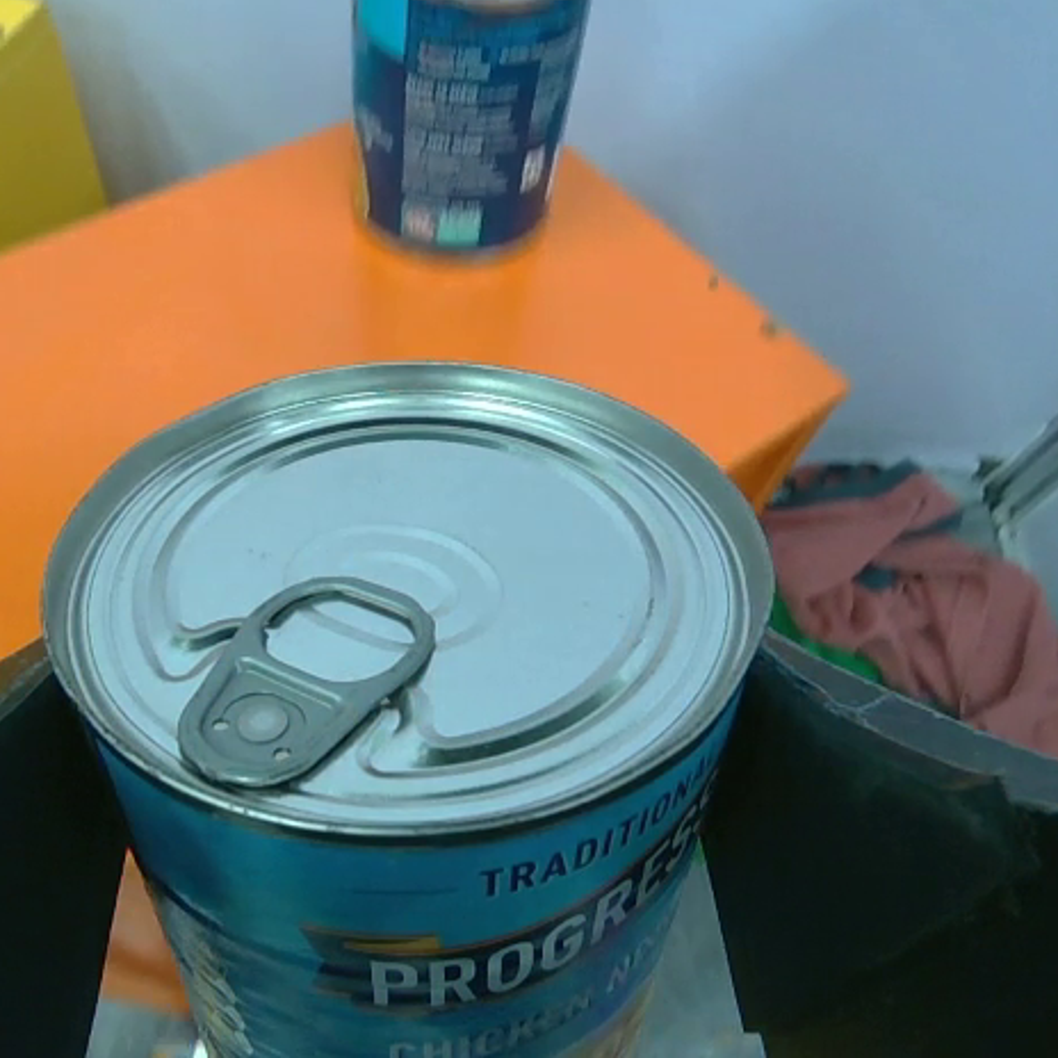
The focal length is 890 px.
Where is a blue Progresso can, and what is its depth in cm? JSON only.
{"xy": [404, 635], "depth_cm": 9.6}
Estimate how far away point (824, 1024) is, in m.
0.09
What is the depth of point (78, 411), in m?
0.32
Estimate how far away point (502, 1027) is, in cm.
10.1
